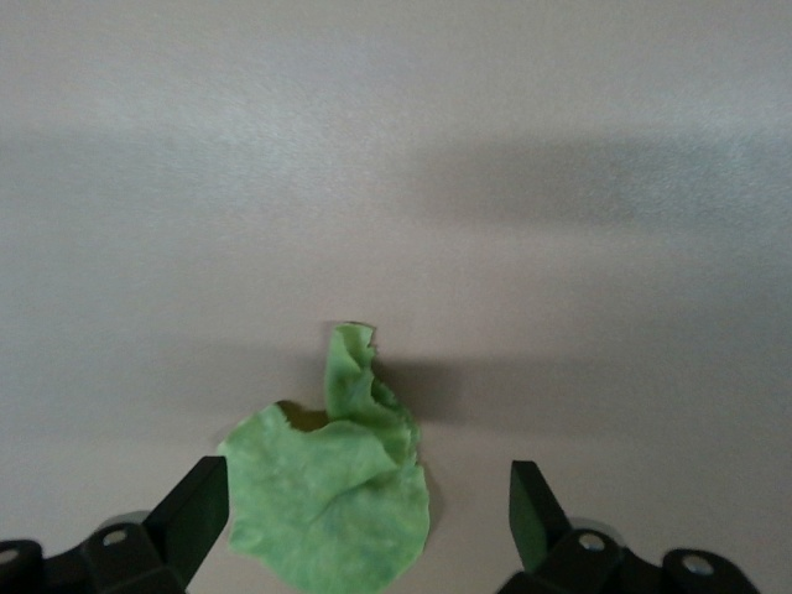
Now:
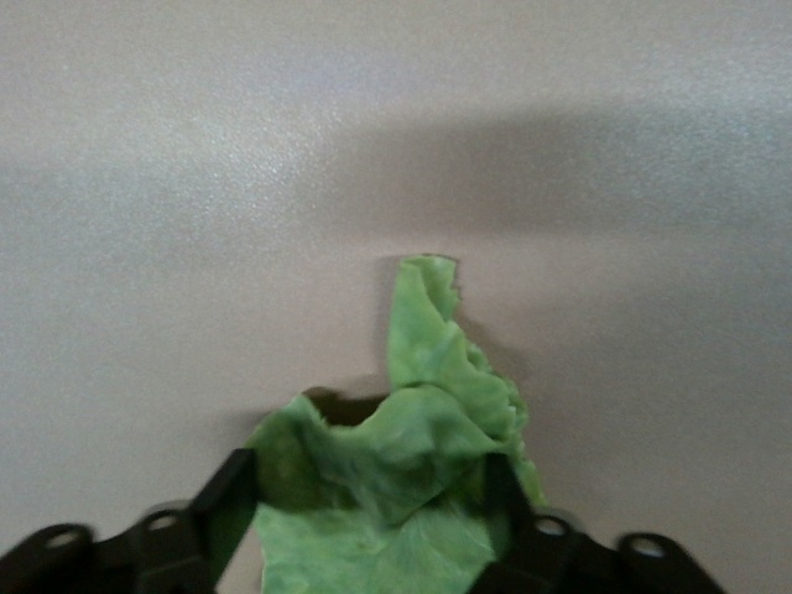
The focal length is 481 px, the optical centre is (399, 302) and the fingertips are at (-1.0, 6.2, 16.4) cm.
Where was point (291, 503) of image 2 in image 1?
[253, 479]
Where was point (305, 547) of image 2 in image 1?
[261, 510]
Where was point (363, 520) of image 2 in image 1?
[302, 497]
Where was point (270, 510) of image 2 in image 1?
[238, 482]
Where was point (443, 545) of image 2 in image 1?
[357, 521]
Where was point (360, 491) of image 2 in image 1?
[302, 479]
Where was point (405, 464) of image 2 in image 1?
[332, 469]
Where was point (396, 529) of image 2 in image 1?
[324, 506]
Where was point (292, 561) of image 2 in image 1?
[252, 519]
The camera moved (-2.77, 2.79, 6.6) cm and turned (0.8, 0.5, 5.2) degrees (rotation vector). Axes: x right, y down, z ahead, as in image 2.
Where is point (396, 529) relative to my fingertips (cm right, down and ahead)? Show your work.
Same point in image 1: (324, 506)
Lens distortion: small
With the camera's turn undone = (324, 506) rotated by (-0.8, -0.5, -5.2) degrees = (338, 520)
Parallax in x = 338 − 396 = -58 px
Pixels from centre = 338 − 399 = -61 px
Depth = (focal length × move right − pixels from centre × move ahead) / parallax = (481 × (-2.77) − (-61) × 6.6) / (-58) = (-1332.37 − (-402.6)) / (-58) = -929.77 / (-58) = 16.0 cm
Right of the camera = (x − centre x) × depth / focal length = (396 − 399) × 16.0 / 481 = -0.1 cm
Down from the camera = (y − centre y) × depth / focal length = (529 − 302) × 16.0 / 481 = 7.6 cm
Offset = (right, down, depth) − fingertips = (-0.1, 7.6, 16.0) − (-1.0, 6.2, 16.4) = (0.9, 1.4, -0.4) cm
Is that point where the fingertips would close? maybe
